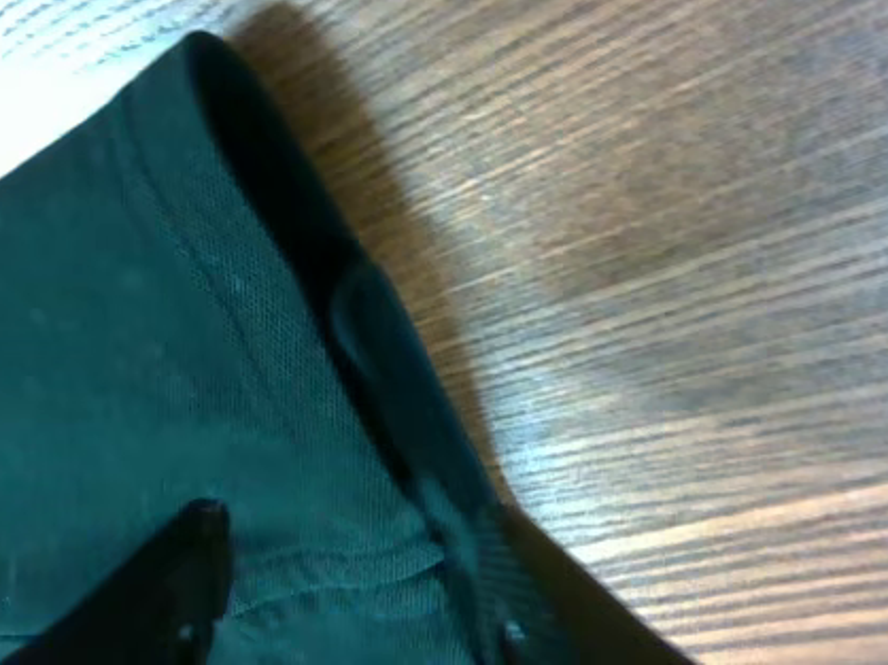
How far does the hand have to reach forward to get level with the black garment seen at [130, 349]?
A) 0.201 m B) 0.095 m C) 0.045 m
C) 0.045 m
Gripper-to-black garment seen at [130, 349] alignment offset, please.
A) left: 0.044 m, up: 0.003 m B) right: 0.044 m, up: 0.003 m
A) left: 0.044 m, up: 0.003 m
